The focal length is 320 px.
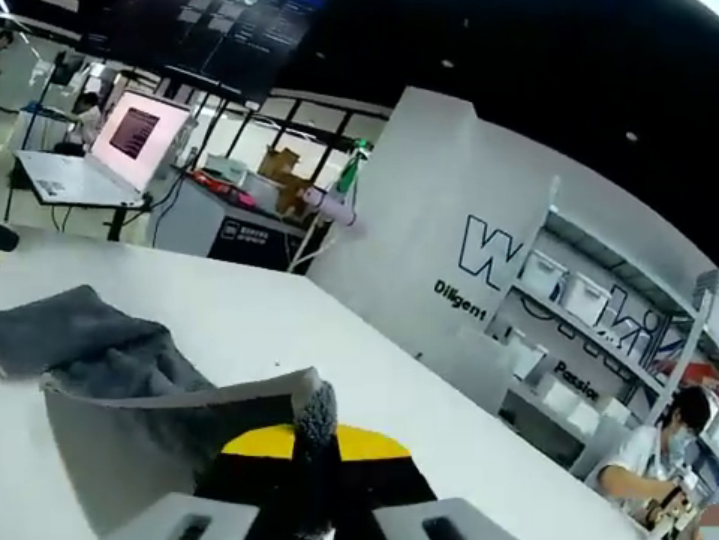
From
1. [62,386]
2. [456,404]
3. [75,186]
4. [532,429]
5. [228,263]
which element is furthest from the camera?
[532,429]

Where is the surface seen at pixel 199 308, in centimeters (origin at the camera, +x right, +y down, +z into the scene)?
(-33.1, 8.1, 59.8)

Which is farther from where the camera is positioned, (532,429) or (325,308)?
(532,429)

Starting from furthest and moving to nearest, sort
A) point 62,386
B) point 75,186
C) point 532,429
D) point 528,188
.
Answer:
point 528,188 > point 532,429 > point 75,186 > point 62,386

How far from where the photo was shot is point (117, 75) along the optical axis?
3387mm

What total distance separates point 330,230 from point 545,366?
223.1 centimetres

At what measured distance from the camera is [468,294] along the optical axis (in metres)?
2.470

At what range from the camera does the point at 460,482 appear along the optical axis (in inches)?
18.93

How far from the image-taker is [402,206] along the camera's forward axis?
2.771 meters

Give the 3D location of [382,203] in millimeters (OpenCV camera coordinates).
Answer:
(218, -604, 2842)

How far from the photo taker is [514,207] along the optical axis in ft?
7.786

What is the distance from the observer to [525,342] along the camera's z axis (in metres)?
1.882

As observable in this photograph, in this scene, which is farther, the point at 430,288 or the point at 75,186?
the point at 430,288

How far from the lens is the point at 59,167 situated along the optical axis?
1.486 ft

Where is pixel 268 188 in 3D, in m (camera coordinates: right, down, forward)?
(-0.773, -0.712, 2.601)

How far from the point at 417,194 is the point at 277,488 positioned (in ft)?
9.212

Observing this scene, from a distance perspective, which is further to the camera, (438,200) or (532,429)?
(438,200)

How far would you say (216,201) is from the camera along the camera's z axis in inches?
83.47

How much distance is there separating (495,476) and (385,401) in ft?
1.049

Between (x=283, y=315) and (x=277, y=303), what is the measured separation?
66 mm

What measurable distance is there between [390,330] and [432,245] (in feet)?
2.671

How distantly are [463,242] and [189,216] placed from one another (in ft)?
7.332

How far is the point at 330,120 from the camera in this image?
150.31 inches
